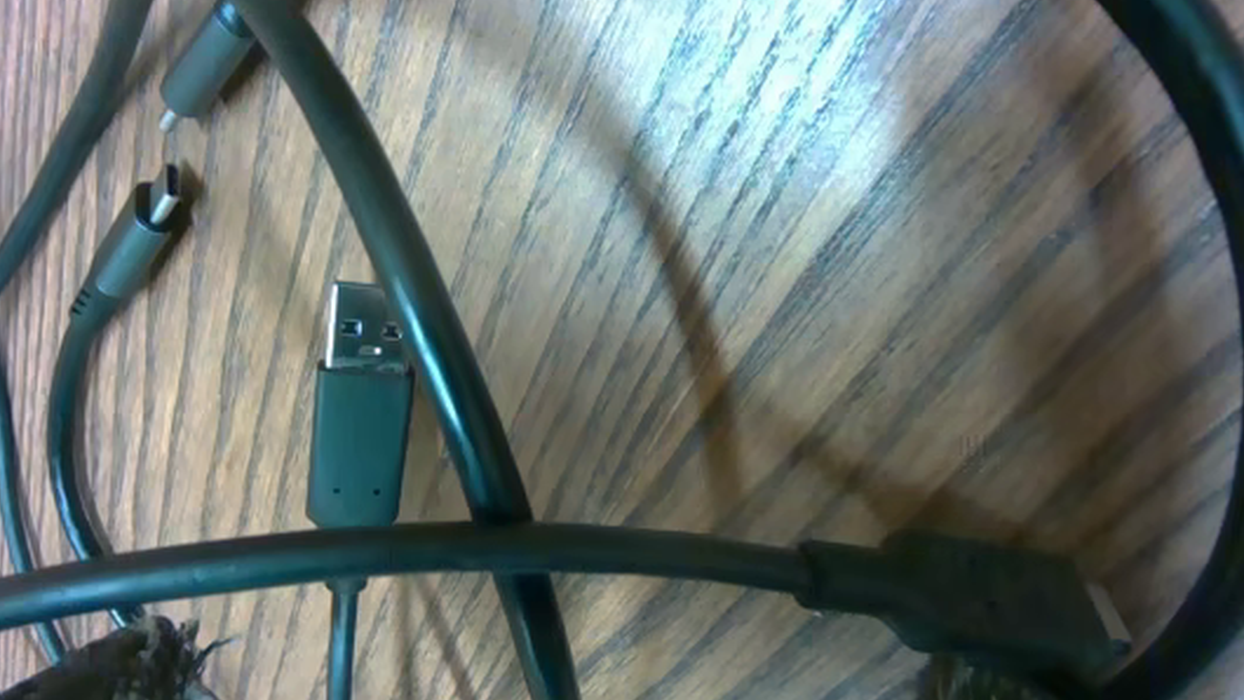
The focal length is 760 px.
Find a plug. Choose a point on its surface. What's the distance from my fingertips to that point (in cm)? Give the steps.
Where the fingertips would meet: at (578, 661), depth ≈ 9.5 cm
Plug: at (364, 374), depth ≈ 11.6 cm
Ahead = object depth - fingertip depth = 11.6 - 9.5 = 2.1 cm
Right of the fingertips ≈ -3.3 cm
Down from the fingertips ≈ -3.6 cm
Total distance = √(ahead² + right² + down²) = √(2.1² + (-3.3)² + (-3.6)²) = 5.3 cm
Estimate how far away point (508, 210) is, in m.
0.11
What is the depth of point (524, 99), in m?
0.10
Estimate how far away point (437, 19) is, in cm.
10.3
